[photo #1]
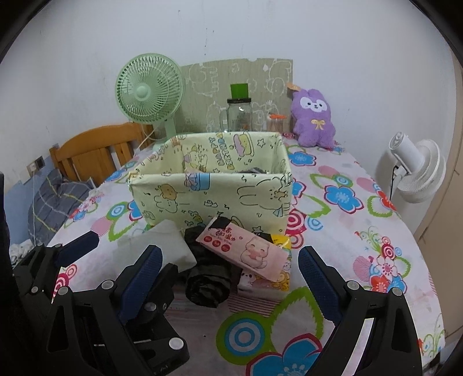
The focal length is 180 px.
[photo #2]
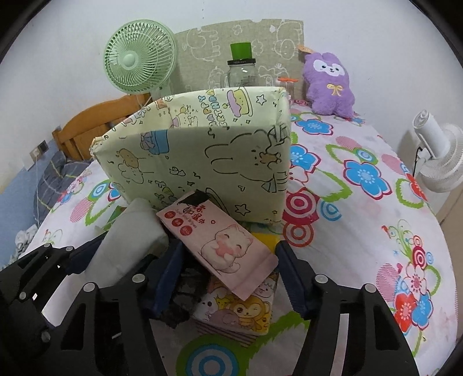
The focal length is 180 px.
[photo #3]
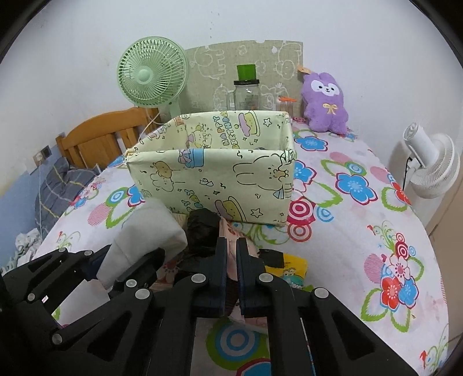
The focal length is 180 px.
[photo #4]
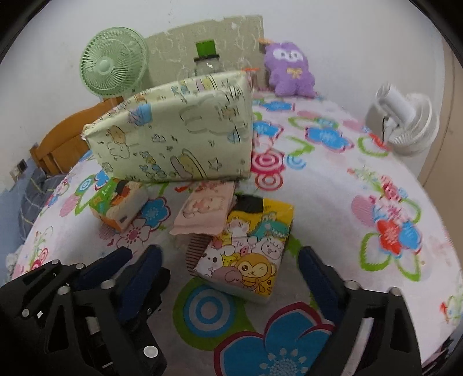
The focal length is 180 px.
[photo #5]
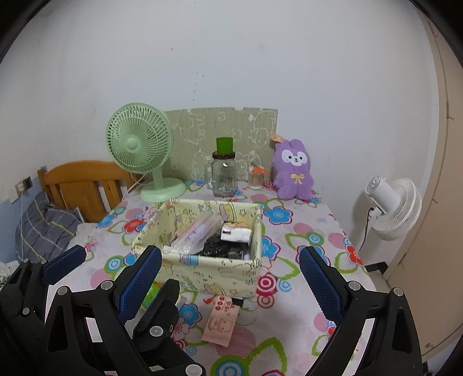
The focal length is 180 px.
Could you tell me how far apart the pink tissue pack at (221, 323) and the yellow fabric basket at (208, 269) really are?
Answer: 8.7 cm.
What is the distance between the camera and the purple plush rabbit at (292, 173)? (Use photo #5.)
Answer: 53.9 cm.
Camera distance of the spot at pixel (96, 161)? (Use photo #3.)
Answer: 82.5 cm.
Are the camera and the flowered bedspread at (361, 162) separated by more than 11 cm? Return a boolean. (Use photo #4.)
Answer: True
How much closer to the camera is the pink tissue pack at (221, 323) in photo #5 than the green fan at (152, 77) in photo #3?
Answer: 12.6 cm.
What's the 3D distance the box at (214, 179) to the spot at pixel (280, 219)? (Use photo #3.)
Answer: 8.5 cm.
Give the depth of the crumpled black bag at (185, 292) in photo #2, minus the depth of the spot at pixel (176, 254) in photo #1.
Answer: -5.7 cm.
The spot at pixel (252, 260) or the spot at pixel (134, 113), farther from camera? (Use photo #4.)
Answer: The spot at pixel (134, 113).
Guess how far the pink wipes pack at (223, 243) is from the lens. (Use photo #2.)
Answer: 11.4 cm.
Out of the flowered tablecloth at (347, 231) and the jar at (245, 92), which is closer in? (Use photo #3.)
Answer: The flowered tablecloth.
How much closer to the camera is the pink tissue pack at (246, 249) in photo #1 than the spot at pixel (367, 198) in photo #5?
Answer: 52.4 cm.
